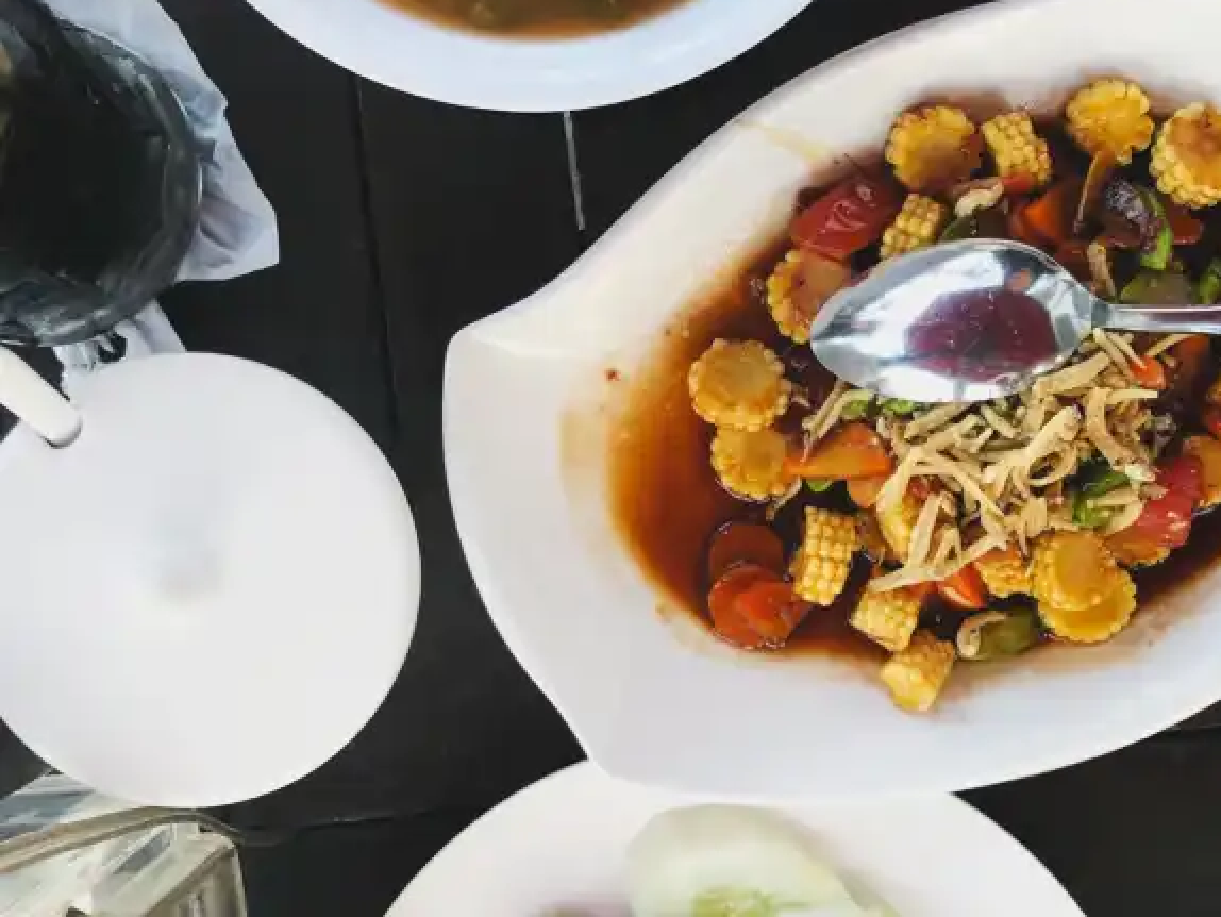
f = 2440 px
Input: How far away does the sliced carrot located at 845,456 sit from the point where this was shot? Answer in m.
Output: 0.592
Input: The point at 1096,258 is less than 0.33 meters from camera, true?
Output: no
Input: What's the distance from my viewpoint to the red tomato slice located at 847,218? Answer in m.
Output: 0.581
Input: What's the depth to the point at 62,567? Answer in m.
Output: 0.566
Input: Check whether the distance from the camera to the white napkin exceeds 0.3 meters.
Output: yes
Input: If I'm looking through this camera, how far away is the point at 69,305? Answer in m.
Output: 0.582
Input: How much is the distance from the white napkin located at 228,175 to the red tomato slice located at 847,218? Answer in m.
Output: 0.154
